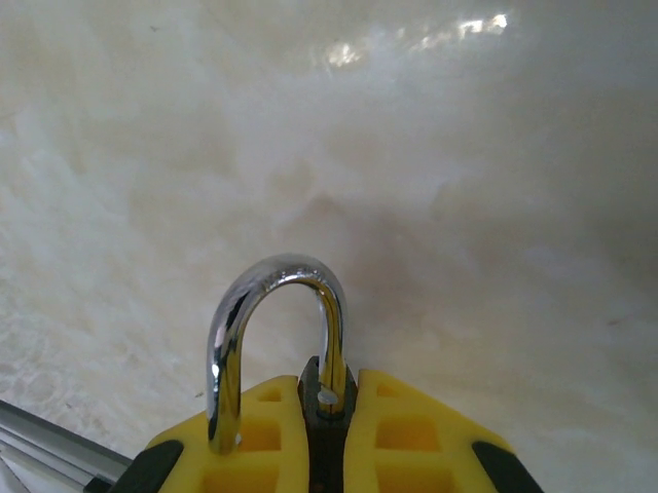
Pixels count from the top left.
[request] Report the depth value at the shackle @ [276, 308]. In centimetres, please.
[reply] Approximately 10.6 cm.
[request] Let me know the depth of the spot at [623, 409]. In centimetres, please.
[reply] Approximately 7.5 cm.
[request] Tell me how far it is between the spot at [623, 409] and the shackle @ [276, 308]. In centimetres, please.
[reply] Approximately 7.7 cm.
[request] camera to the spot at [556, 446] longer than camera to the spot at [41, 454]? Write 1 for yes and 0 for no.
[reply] 0
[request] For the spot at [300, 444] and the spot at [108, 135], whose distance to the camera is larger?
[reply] The spot at [108, 135].
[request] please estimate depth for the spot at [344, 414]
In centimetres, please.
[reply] Approximately 7.4 cm.
